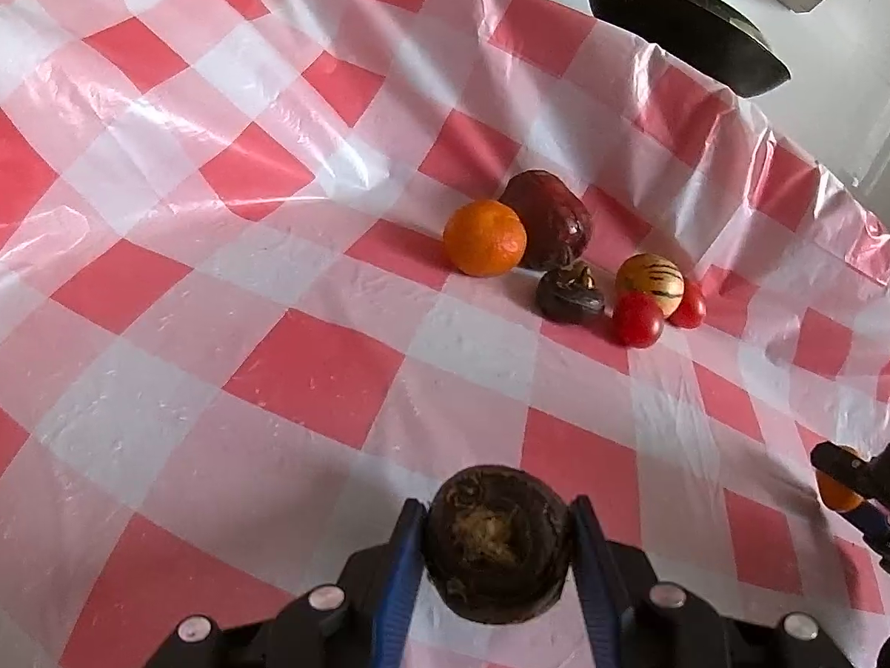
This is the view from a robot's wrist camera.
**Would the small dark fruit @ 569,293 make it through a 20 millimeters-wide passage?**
no

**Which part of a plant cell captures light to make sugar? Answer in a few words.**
The chloroplast

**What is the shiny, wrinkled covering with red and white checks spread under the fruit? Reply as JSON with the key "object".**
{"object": "tablecloth"}

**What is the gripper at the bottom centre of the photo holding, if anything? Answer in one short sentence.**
It is holding a round, dark brown item with a rough, paler patch in the middle.

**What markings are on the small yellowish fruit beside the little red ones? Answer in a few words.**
Dark stripes

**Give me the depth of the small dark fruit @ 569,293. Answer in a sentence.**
The small dark fruit @ 569,293 appears at a camera distance of 245 millimeters.

